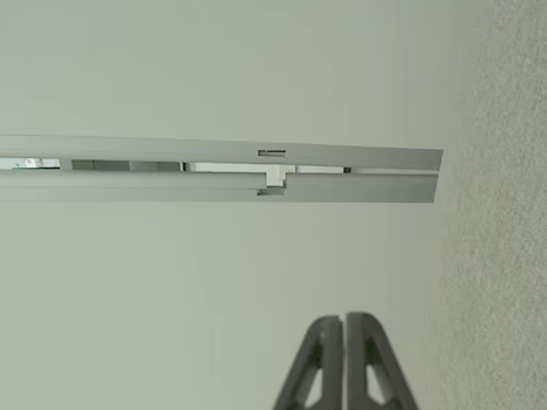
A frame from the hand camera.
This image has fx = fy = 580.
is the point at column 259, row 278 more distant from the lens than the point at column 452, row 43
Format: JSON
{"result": true}
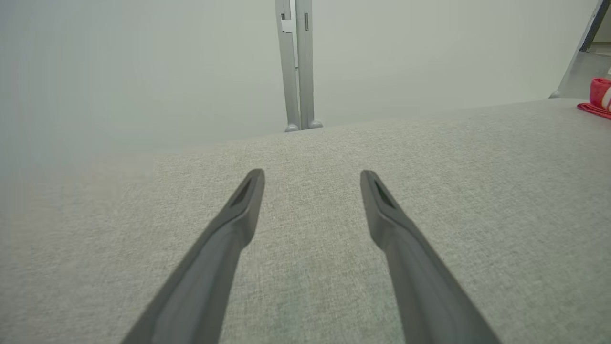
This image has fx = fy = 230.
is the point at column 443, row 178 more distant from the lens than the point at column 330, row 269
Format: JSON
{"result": true}
